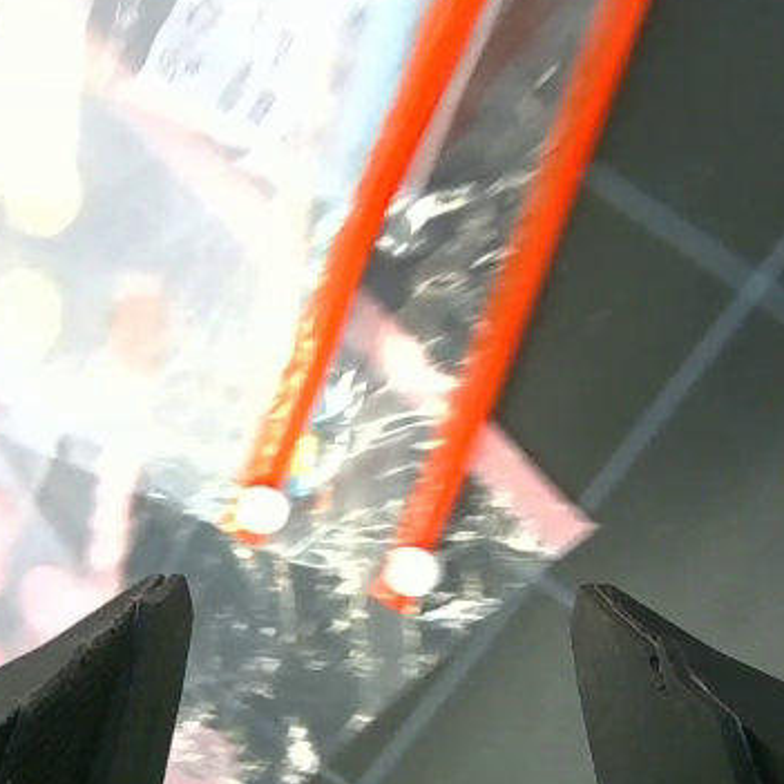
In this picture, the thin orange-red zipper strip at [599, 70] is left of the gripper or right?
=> Right.
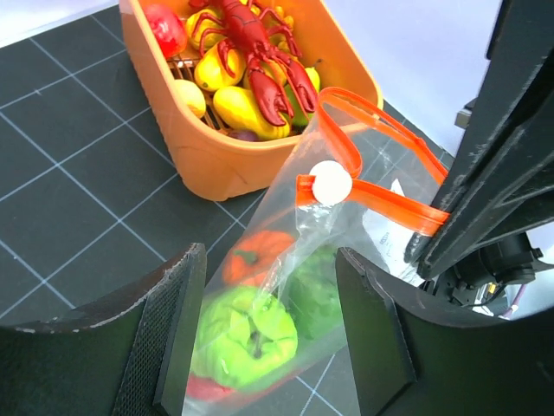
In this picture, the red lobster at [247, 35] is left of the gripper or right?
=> Left.
